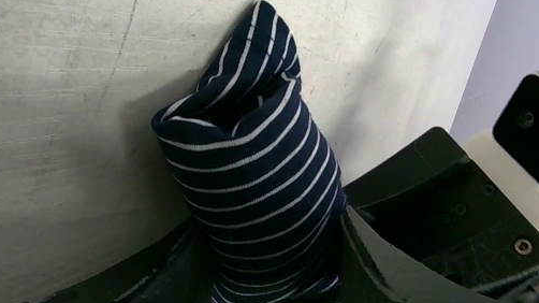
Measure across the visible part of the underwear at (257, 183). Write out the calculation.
Physical span: about 8.2 cm
Opposite edges: (216, 55), (295, 299)
Span in the image = sqrt((295 - 216)^2 + (299 - 55)^2) = 256 px
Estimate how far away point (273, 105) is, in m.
0.11
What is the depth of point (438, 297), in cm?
7.0
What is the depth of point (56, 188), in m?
0.10
